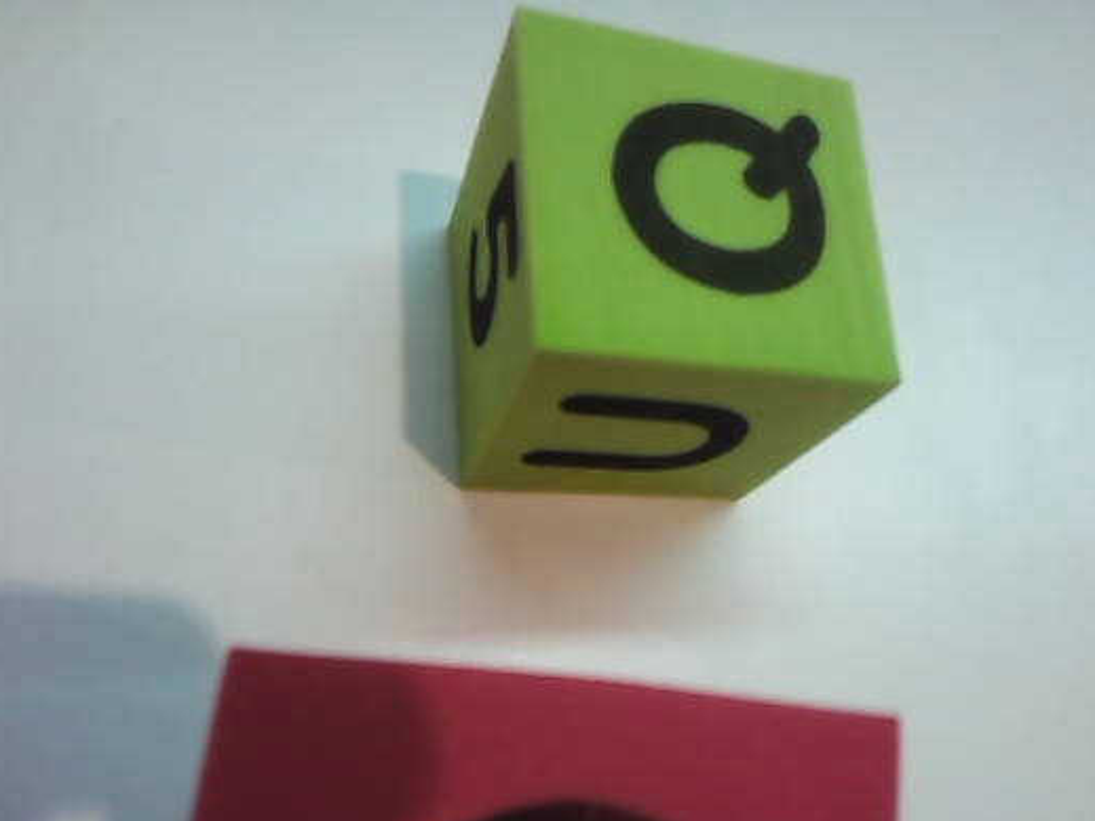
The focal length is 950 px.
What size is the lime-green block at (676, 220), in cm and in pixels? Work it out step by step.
True span ≈ 6.7 cm
Edges: (666, 492), (684, 45)
Apparent span = √((684 - 666)² + (492 - 45)²) = 447 px
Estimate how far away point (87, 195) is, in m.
0.148
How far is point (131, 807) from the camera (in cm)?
12.5
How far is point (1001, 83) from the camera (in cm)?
23.9
